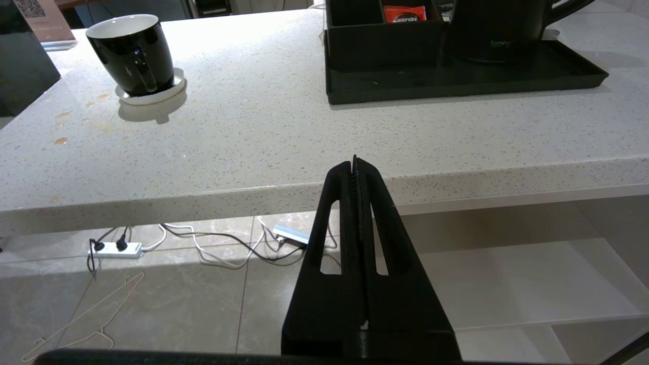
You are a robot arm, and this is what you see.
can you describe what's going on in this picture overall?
a black gripper points toward a pale speckled countertop that holds a mug on a coaster and a black tray with a kettle-like container and a red packet. below the counter there are power strips and tangled cables on a tiled floor, plus some open white shelving on the right. there are also a few brownish stains on the left part of the counter.
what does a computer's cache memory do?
it keeps frequently used data close to the processor so it can be fetched faster.
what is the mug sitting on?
it's sitting on a round white coaster.
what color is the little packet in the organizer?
the little packet is red.
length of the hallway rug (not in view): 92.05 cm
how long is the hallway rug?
the hallway rug is 92.05 cm long.
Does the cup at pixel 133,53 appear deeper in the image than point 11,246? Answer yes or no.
No.
